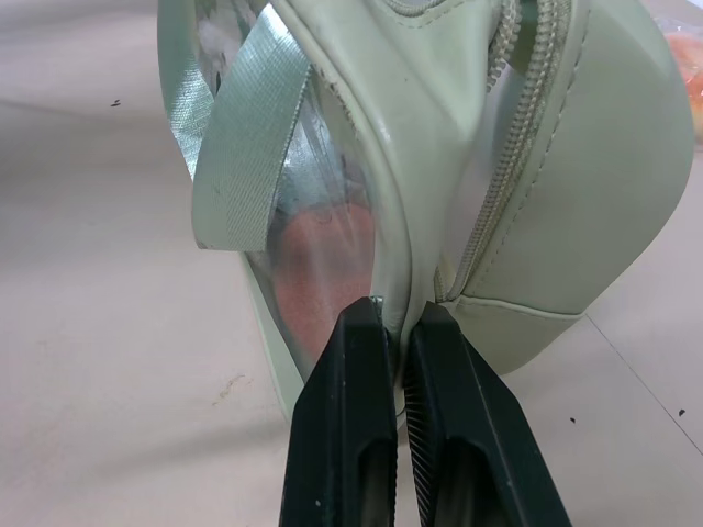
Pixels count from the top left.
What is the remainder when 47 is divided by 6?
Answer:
5
From the camera's viewpoint, is the spot at (100, 202) closer in than the zipper at (515, 154)? True or false?
Answer:
False
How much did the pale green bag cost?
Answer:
Can't tell from the photo
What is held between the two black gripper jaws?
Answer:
The edge of the green bag
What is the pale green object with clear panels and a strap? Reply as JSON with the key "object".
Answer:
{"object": "bag"}
